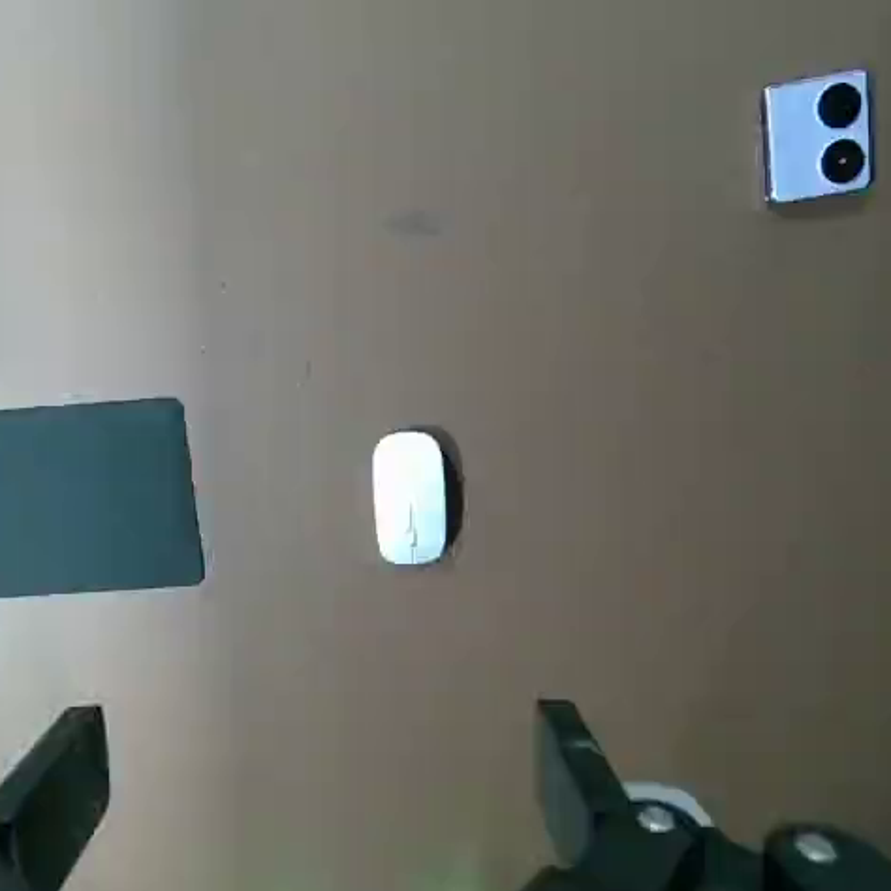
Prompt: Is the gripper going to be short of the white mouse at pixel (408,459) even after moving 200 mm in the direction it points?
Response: Yep.

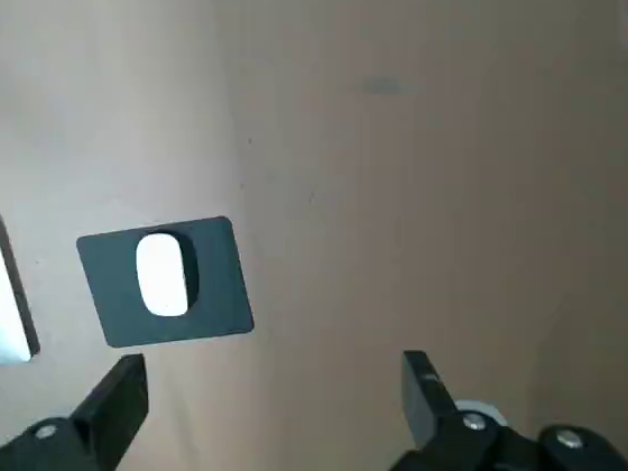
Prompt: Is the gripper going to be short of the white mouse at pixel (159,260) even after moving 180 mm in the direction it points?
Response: Yep.

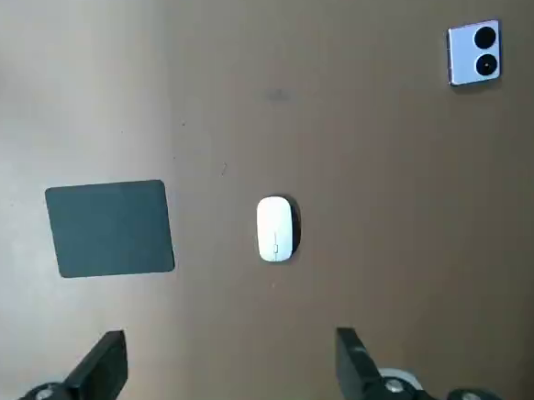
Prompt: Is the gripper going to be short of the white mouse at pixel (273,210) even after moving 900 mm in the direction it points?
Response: Nope.

